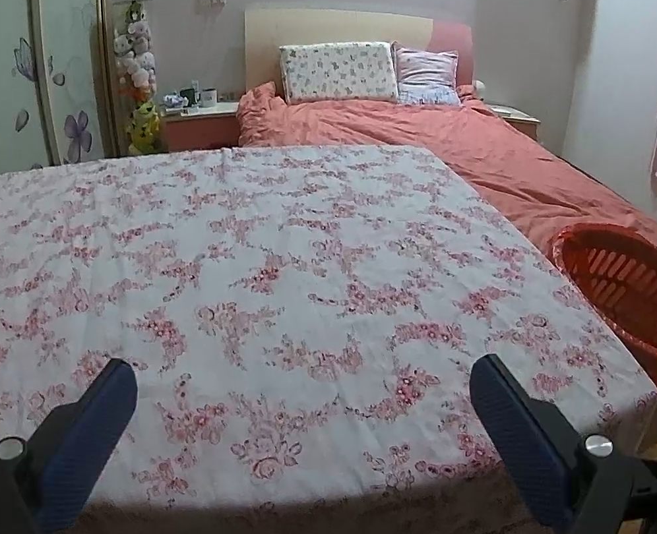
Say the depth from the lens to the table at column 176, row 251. 38.2cm
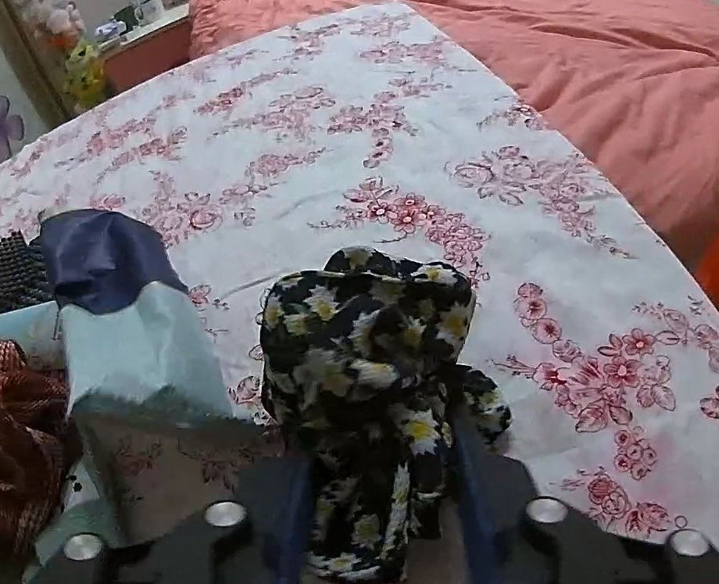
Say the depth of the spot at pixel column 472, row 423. 10.1cm
